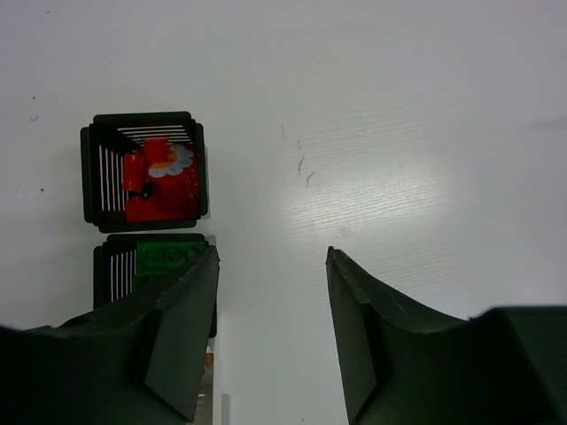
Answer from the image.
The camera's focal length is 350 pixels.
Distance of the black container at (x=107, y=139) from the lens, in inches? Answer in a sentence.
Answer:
The distance between the lens and the black container at (x=107, y=139) is 10.8 inches.
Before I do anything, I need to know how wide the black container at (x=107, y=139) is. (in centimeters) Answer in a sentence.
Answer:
To grasp the black container at (x=107, y=139), the gripper must open about 8.5 centimeters.
